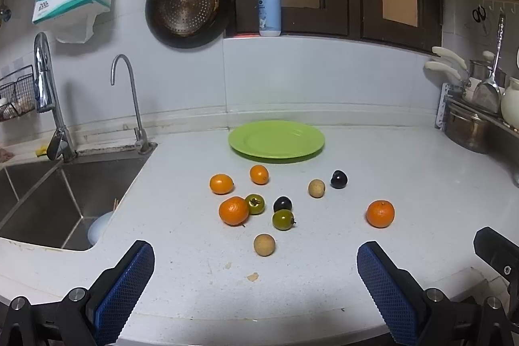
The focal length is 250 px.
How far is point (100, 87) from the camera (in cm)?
59.0
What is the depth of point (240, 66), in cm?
60.2
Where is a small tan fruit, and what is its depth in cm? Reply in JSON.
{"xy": [317, 187], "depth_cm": 37.4}
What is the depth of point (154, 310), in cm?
21.4
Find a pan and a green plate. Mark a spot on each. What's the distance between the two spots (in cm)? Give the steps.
Pan: at (190, 17), depth ≈ 48.9 cm
Green plate: at (268, 140), depth ≈ 58.0 cm
Difference in the image plane ≈ 34.8 cm
Depth difference = 58.0 − 48.9 = 9.1 cm
Distance = √(difference in the image plane² + depth difference²) = √(34.8² + 9.1²) = 36.0 cm
